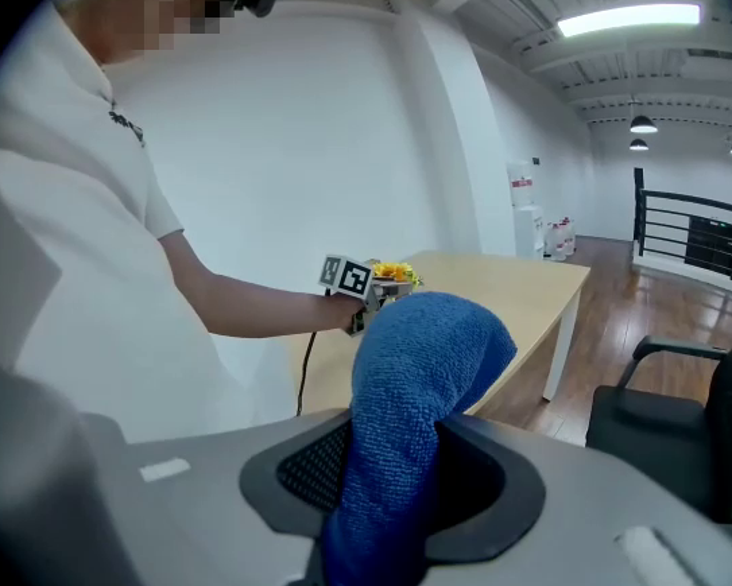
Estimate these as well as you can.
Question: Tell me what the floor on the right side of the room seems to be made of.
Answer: The floor seems to be made of wood or wood-look planks.

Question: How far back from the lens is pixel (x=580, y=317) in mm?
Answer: 1087

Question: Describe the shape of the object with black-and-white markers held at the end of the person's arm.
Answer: The marker object is shaped like a cube.

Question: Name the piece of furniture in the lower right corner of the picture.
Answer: It is a black chair with an armrest.

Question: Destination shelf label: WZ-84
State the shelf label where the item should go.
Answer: The item should go to the shelf labelled WZ-84.

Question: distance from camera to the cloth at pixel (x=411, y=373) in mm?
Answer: 83

